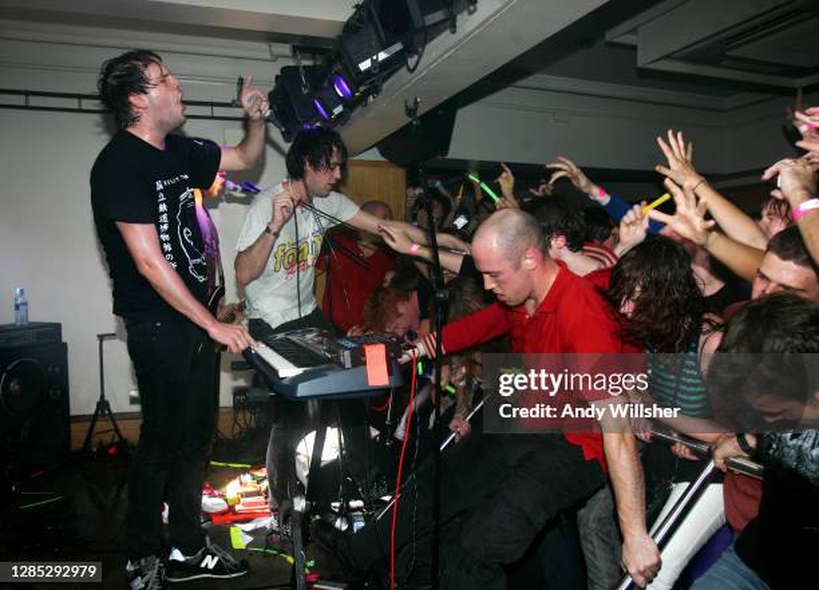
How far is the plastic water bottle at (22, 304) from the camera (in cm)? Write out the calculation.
Edges: (20, 287), (21, 325)
Physical size: about 29.7 cm
Size in pixels = sqrt((21 - 20)^2 + (325 - 287)^2) = 38 px
Focal length: about 580 px
Distance from the camera = focal length * physical size / size in pixels = 580 * 29.7 / 38 = 453.3 cm
